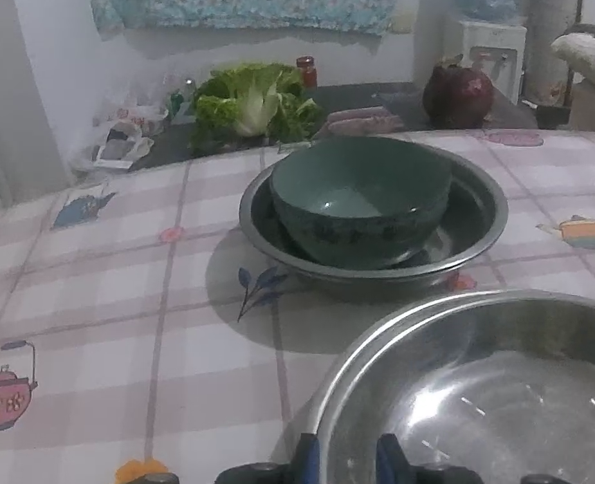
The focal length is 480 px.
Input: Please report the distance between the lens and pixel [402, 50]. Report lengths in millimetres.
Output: Approx. 1951 millimeters
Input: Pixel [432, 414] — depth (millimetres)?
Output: Approx. 185 millimeters
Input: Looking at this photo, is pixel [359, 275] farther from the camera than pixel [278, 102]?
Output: Nope
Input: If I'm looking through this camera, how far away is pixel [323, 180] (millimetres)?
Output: Approx. 348 millimeters
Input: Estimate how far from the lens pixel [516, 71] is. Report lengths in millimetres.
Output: Approx. 1741 millimeters
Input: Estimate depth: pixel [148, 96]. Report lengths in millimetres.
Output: Approx. 1879 millimeters
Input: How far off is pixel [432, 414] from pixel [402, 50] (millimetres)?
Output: Approx. 2026 millimeters
